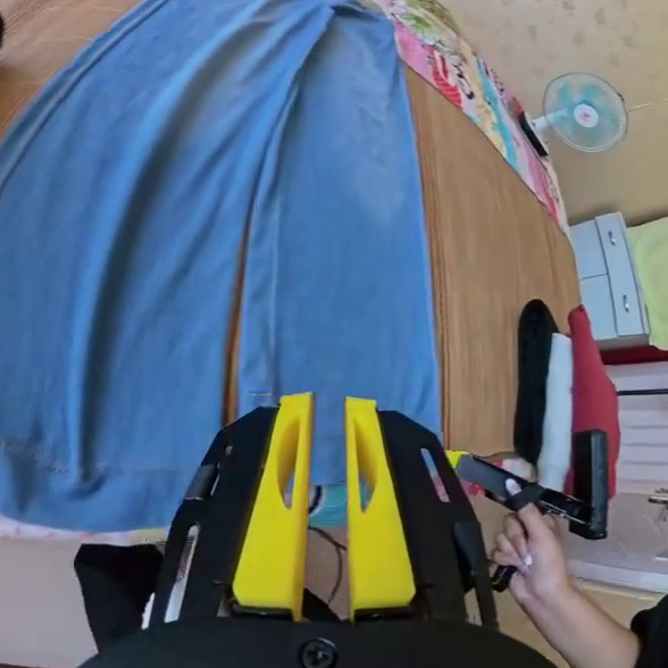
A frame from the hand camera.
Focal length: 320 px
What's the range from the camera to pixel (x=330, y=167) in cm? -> I'd say 34.6 centimeters.
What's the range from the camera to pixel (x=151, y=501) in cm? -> I'd say 17.6 centimeters.
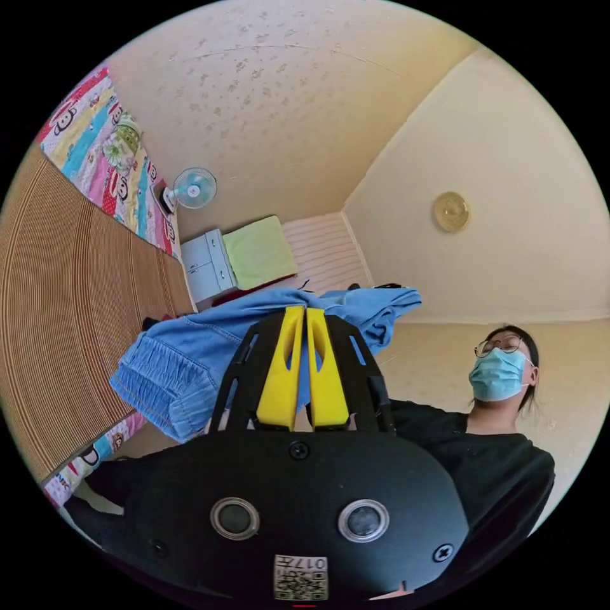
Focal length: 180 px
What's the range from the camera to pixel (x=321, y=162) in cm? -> I'd say 164.4 centimeters.
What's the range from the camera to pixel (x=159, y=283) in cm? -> I'd say 82.6 centimeters.
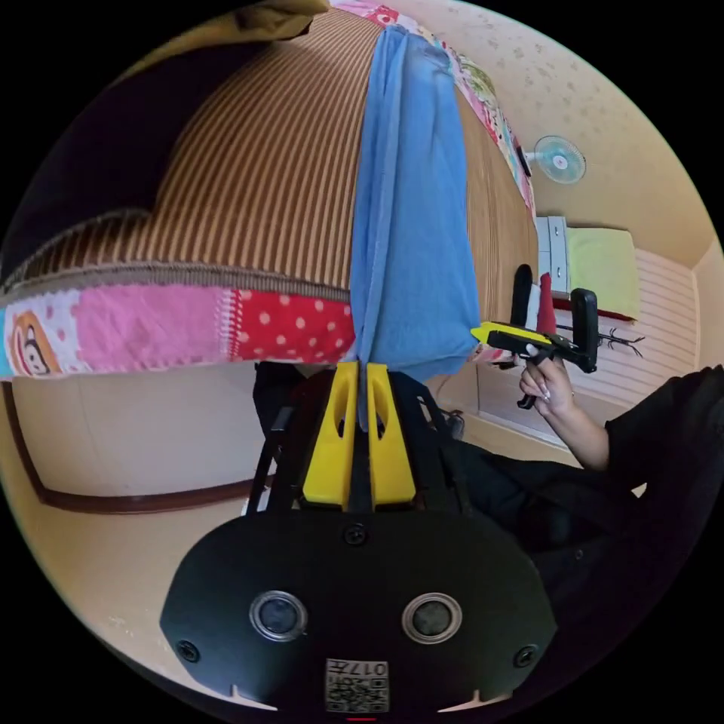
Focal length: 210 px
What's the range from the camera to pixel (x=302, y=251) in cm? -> I'd say 16.1 centimeters.
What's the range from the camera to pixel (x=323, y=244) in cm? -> I'd say 17.1 centimeters.
